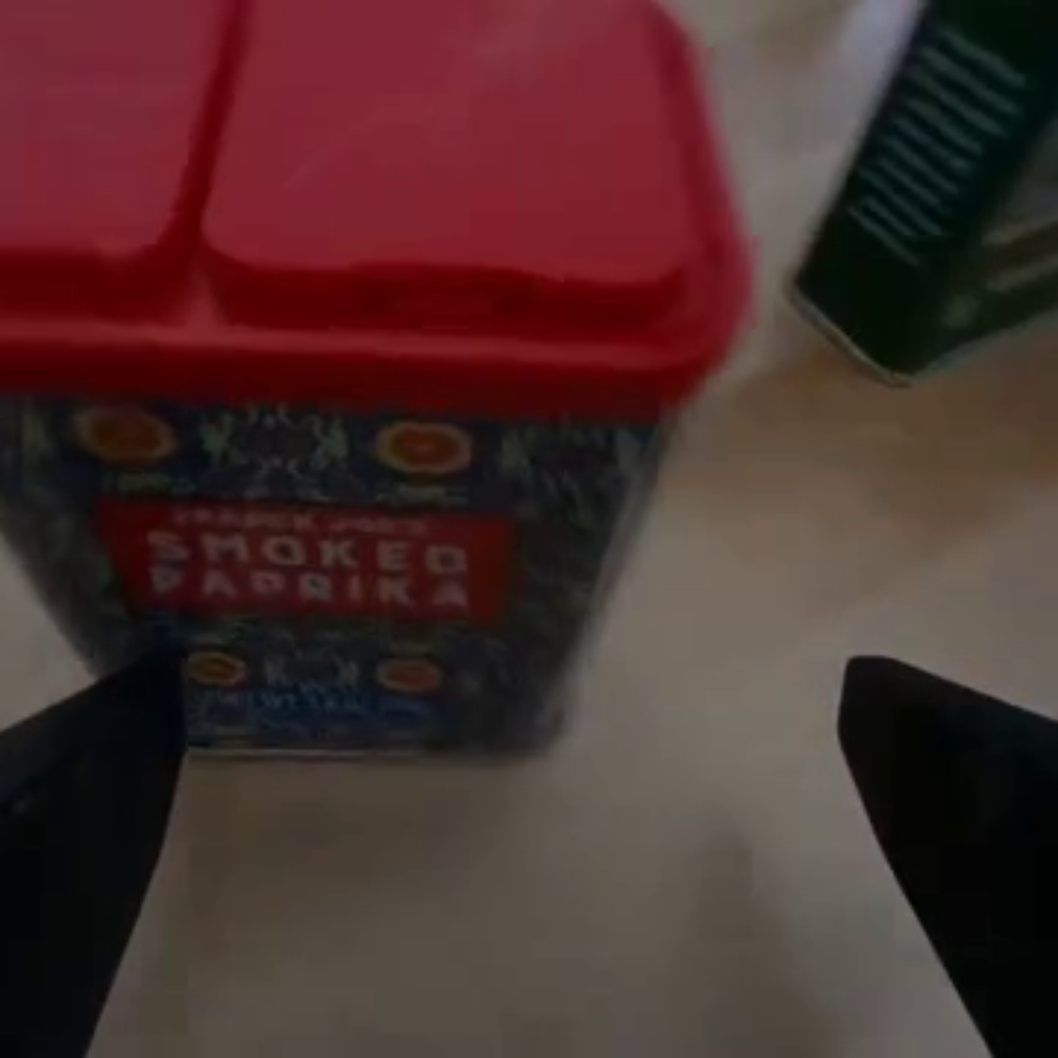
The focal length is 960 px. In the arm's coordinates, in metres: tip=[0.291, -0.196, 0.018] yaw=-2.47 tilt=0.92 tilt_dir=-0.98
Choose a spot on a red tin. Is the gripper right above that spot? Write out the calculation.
Red tin: at (292, 351)
Spot straight below the gripper: (517, 703)
Error right in the image ≈ -0.024 m
Error up in the image ≈ 0.001 m
Image right, in the arm's axes = (cos(yaw), sin(yaw)) = (cos(-2.47), sin(-2.47)) = (-0.783, -0.622)
Image up, in the arm's axes = (-sin(yaw), cos(yaw)) = (0.622, -0.783)
Move = error right * image right + error up * image up = -0.024 * (-0.783, -0.622) + 0.001 * (0.622, -0.783) = (0.019, 0.014) m
Target = tip + move = (0.291, -0.196) + (0.019, 0.014) = (0.310, -0.182) m
Length of the move = sqrt(0.019^2 + 0.014^2) = 0.024 m
Lined up (within 0.02 m)? 0.024 >= 0.02, so no
